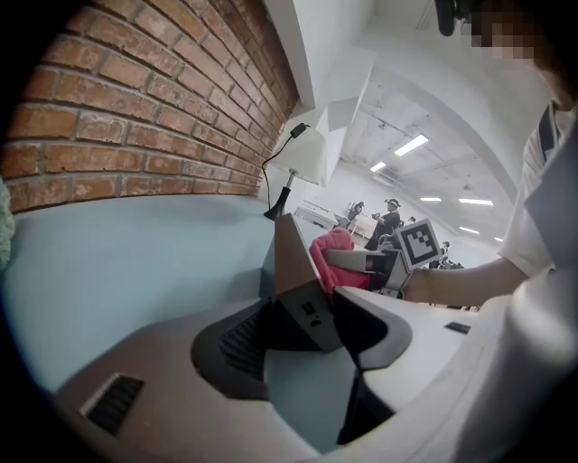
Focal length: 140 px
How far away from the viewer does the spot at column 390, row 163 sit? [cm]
383.7
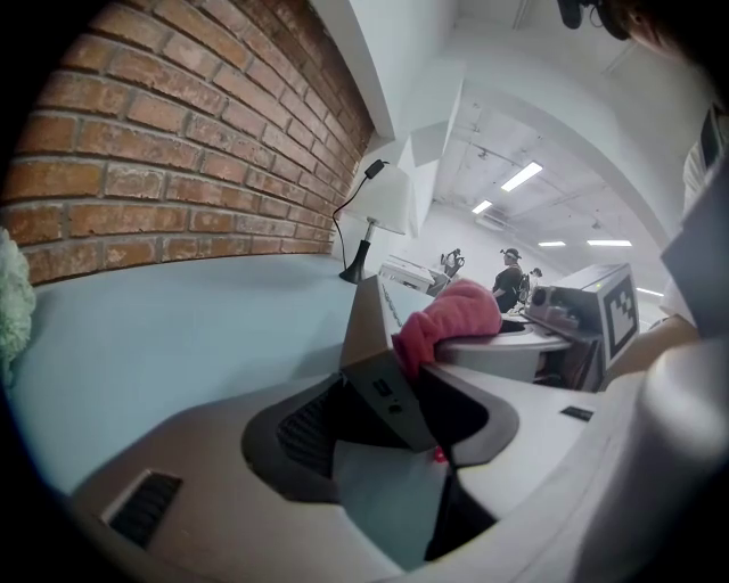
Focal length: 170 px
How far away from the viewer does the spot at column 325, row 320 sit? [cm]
27.9
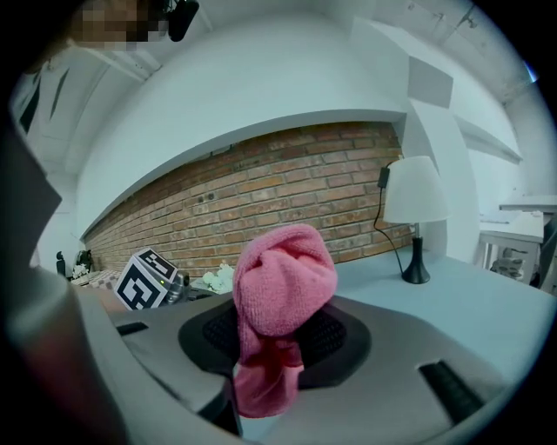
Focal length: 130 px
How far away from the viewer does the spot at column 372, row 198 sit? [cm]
53.6
